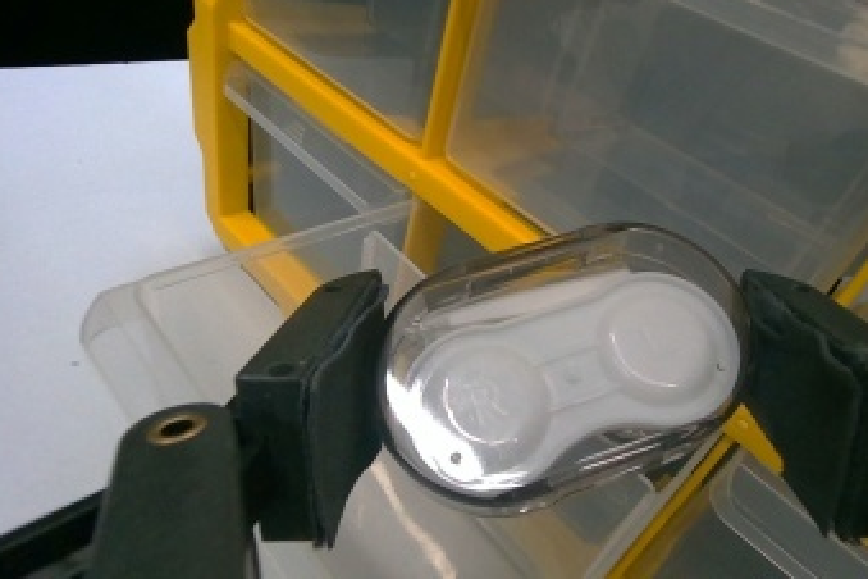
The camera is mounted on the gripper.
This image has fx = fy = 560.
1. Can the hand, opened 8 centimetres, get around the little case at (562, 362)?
Yes
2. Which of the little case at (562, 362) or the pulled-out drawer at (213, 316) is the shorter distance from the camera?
The little case
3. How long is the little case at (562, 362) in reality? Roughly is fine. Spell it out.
Five centimetres
